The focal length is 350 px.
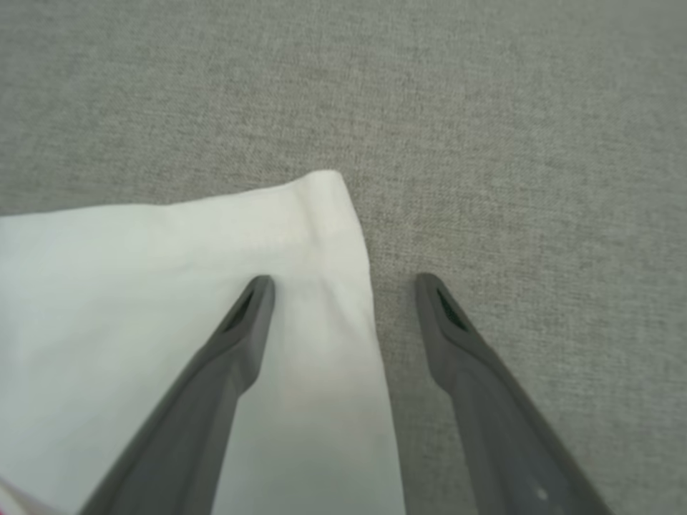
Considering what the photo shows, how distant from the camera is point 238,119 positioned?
0.358 ft

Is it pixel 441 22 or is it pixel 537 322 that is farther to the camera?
pixel 441 22

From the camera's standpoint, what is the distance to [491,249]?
0.356 feet

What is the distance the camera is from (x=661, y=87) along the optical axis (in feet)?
0.438

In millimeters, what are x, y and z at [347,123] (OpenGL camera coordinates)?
(1, 43, -113)

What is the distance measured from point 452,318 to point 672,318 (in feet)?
0.261

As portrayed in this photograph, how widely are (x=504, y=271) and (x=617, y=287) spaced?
37mm

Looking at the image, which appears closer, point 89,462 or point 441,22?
point 89,462

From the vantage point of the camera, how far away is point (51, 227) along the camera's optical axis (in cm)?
9.5

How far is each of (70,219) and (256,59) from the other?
3.03 inches

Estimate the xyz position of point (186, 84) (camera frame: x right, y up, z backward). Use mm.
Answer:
(-51, 56, -111)

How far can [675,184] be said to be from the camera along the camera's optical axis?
12.3cm

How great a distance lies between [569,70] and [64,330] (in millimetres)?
186

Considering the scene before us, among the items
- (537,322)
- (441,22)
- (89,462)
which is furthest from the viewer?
(441,22)

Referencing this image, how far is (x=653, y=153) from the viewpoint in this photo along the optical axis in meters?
0.125

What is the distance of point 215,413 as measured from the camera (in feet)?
0.222

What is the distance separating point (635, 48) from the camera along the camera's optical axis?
0.138 metres

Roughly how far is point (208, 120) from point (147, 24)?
0.046 m

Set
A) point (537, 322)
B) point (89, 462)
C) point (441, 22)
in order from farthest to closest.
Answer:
point (441, 22) → point (537, 322) → point (89, 462)

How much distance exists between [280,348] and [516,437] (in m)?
0.058

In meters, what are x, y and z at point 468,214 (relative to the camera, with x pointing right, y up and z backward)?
(0.038, 0.013, -0.110)

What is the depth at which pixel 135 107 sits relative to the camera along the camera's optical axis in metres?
0.107
